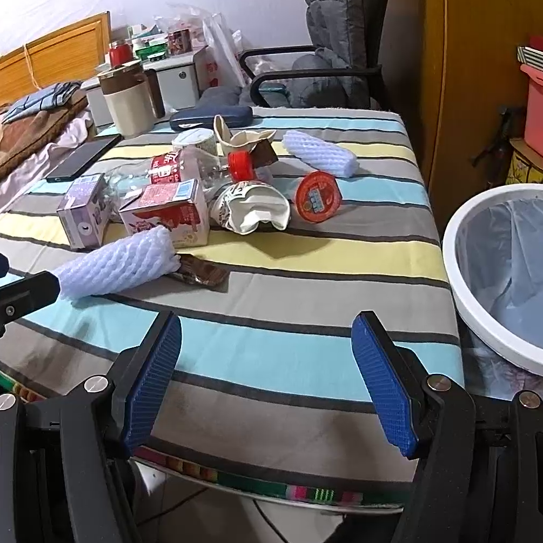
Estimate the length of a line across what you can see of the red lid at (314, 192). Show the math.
True size ≈ 4.7 cm
Edge pixels: (307, 174), (326, 220)
Size in pixels = √((326 − 307)² + (220 − 174)²) = 50 px
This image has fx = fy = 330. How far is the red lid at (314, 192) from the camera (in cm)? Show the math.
Depth = focal length × true size ÷ size in pixels = 330 × 4.7 ÷ 50 = 31.0 cm
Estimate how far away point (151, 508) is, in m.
0.13
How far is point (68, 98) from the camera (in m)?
1.00
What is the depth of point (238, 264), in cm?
27.6
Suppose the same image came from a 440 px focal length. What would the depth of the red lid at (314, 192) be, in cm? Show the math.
Depth = focal length × true size ÷ size in pixels = 440 × 4.7 ÷ 50 = 41.4 cm
